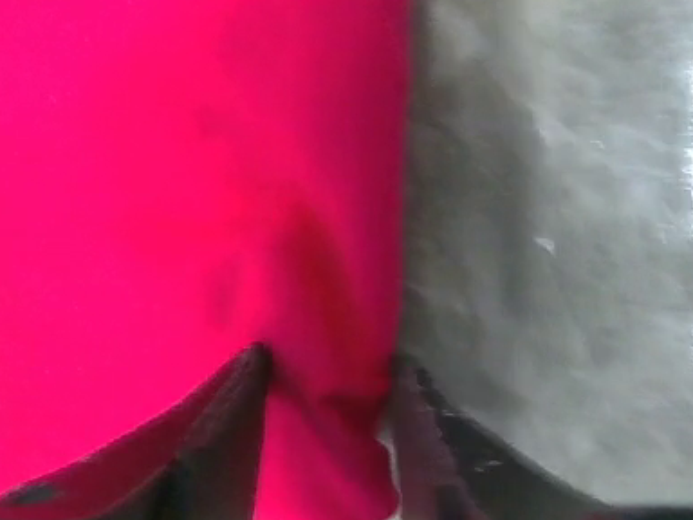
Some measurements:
**Tell me whether the jaws would still fall short of the red fabric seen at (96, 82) once pushed 2.2 cm along their axis.**
yes

**need to line the fingers up with the red fabric, which way, left or right?**
left

